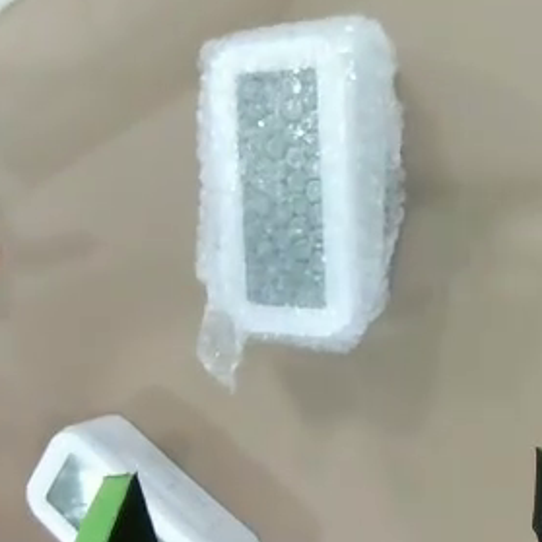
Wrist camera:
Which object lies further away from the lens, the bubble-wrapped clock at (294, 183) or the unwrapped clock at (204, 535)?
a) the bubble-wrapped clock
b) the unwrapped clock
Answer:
b
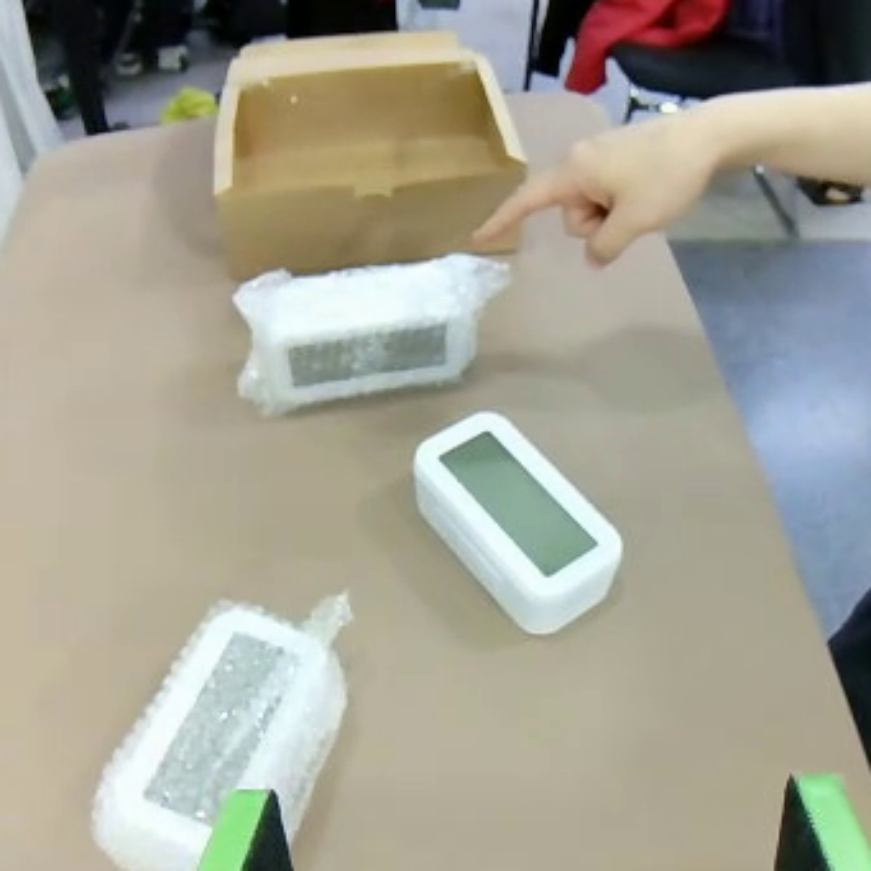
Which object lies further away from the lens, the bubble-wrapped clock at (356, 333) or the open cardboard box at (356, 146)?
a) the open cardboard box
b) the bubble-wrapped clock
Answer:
a
